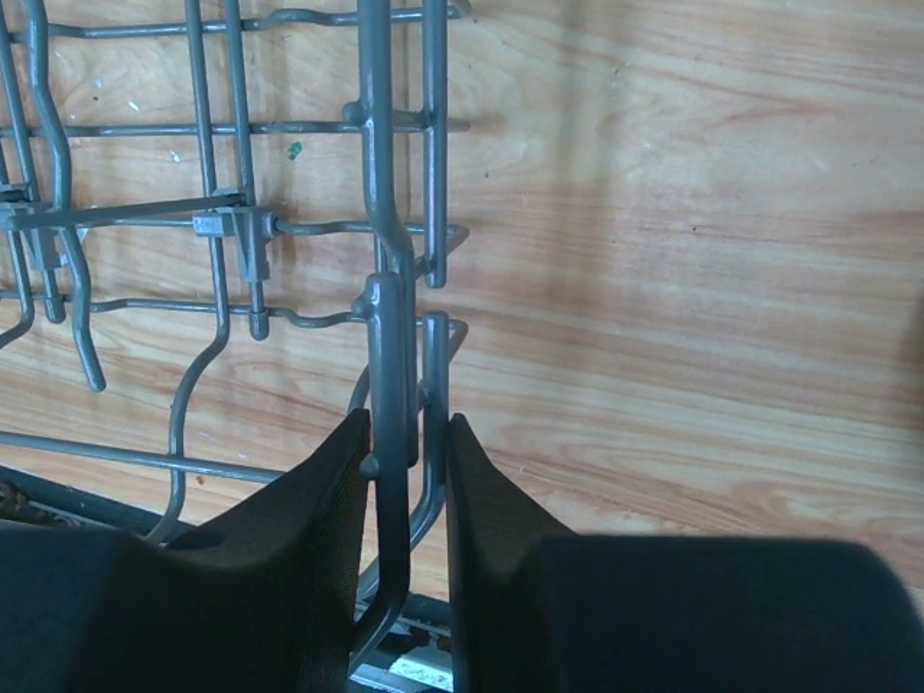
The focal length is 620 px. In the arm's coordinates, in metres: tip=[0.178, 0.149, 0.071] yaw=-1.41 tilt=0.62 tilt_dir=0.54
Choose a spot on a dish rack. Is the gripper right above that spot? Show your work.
Dish rack: at (26, 210)
Spot straight below the gripper: (459, 353)
Gap right in the picture ~ -0.154 m
Gap up in the picture ~ 0.043 m
Picture right, in the arm's axes = (cos(yaw), sin(yaw)) = (cos(-1.41), sin(-1.41)) = (0.160, -0.987)
Picture up, in the arm's axes = (-sin(yaw), cos(yaw)) = (0.987, 0.160)
Move = gap right * picture right + gap up * picture up = -0.154 * (0.160, -0.987) + 0.043 * (0.987, 0.160) = (0.018, 0.159) m
New position = tip + move = (0.178, 0.149) + (0.018, 0.159) = (0.196, 0.308) m
Length of the move = sqrt(0.018**2 + 0.159**2) = 0.160 m
Lined up (within 0.02 m)? 0.160 >= 0.02, so no
